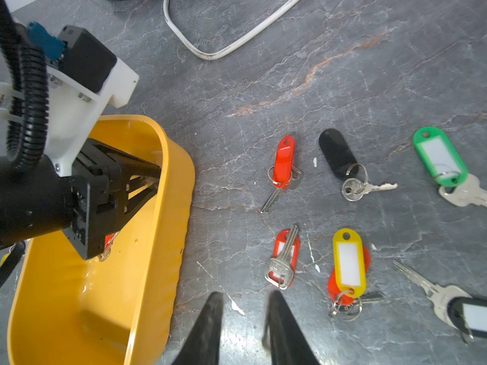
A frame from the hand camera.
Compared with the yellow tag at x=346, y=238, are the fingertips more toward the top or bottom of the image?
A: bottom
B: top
A
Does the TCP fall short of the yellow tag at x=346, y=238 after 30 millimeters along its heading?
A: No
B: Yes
B
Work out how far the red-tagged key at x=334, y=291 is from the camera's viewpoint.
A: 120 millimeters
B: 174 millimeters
B
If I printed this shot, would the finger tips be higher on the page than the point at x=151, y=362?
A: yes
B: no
A
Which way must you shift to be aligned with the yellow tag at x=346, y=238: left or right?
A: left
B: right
B
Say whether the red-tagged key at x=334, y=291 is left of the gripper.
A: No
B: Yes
A
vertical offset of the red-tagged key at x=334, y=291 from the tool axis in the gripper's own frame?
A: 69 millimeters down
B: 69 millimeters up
A
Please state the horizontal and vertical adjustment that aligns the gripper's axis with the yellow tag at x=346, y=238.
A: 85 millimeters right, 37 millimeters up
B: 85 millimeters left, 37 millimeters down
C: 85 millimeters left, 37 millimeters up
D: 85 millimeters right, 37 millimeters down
D
